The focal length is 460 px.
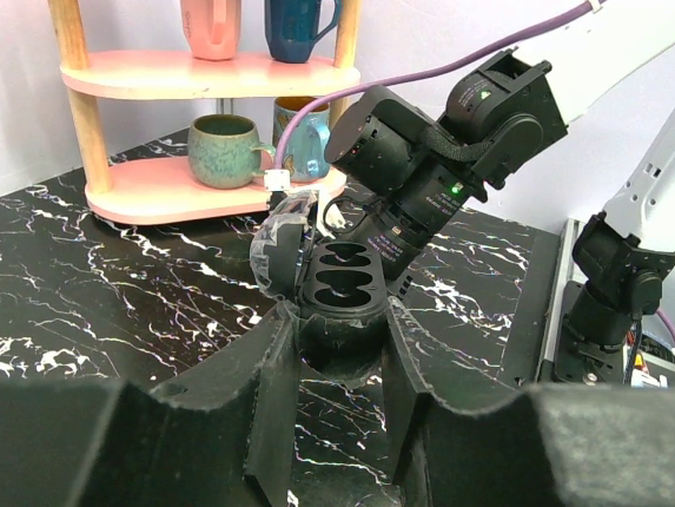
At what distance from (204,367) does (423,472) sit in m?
0.045

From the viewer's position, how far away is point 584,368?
485mm

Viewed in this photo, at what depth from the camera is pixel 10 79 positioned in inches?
24.14

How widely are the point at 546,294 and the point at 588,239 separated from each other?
0.148 meters

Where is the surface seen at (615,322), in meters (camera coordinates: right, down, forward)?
(0.300, 0.074, 0.487)

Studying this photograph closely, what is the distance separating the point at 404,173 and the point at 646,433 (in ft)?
1.047

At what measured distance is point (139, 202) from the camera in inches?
24.75

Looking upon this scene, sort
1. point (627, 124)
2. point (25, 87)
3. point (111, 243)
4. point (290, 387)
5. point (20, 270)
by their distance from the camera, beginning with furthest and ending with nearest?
point (627, 124) → point (25, 87) → point (111, 243) → point (20, 270) → point (290, 387)

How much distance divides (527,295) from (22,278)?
2.016ft

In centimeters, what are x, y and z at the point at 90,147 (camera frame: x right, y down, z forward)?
(-32.4, -13.8, 60.1)

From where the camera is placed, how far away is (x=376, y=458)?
391 mm

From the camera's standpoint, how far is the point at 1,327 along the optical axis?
0.462 metres

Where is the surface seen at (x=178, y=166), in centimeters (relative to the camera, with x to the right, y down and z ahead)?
(-25.2, -13.7, 72.8)

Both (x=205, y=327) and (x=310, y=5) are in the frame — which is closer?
(x=205, y=327)

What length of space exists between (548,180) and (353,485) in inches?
24.58

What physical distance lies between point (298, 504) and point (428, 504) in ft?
1.064

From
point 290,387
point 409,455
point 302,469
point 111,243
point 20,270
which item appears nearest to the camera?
point 409,455

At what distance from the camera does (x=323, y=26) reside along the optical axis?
0.722m

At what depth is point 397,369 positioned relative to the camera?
0.092m

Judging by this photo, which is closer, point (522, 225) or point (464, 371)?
point (464, 371)

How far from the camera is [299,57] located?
2.235 ft

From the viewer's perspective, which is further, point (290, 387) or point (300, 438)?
point (300, 438)

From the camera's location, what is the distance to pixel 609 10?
309 mm
